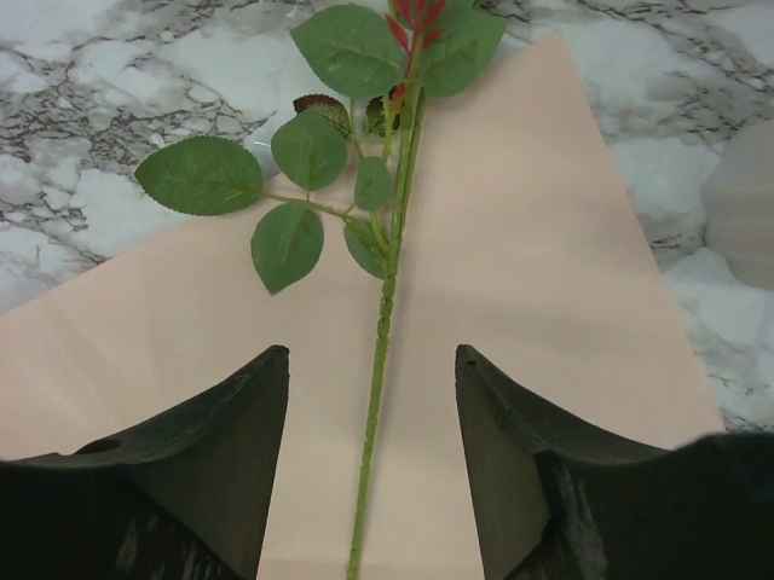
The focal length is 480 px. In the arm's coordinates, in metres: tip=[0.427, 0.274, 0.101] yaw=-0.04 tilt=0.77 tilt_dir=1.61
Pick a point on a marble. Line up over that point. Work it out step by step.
Marble: pixel (109, 79)
Spot straight below the gripper: (390, 318)
Offset right in the image ≈ -0.131 m
Offset up in the image ≈ 0.114 m
Image right, in the arm's axes = (cos(yaw), sin(yaw)) = (cos(-0.04), sin(-0.04)) = (0.999, -0.040)
Image up, in the arm's axes = (-sin(yaw), cos(yaw)) = (0.040, 0.999)
Move = offset right × image right + offset up × image up = -0.131 × (0.999, -0.040) + 0.114 × (0.040, 0.999) = (-0.126, 0.119) m
Goal = tip + move = (0.427, 0.274) + (-0.126, 0.119) = (0.301, 0.393) m
Length of the move = √((-0.126)² + 0.119²) = 0.173 m
Lined up before the move (within 0.02 m)? 0.173 ≥ 0.02, so no
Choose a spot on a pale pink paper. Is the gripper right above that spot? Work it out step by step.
Pale pink paper: pixel (530, 266)
Spot straight below the gripper: (390, 318)
Offset right in the image ≈ 0.065 m
Offset up in the image ≈ 0.024 m
Image right, in the arm's axes = (cos(yaw), sin(yaw)) = (cos(-0.04), sin(-0.04)) = (0.999, -0.040)
Image up, in the arm's axes = (-sin(yaw), cos(yaw)) = (0.040, 0.999)
Move = offset right × image right + offset up × image up = 0.065 × (0.999, -0.040) + 0.024 × (0.040, 0.999) = (0.066, 0.021) m
Goal = tip + move = (0.427, 0.274) + (0.066, 0.021) = (0.493, 0.295) m
Length of the move = √(0.066² + 0.021²) = 0.069 m
Lined up (within 0.02 m)? 0.069 ≥ 0.02, so no
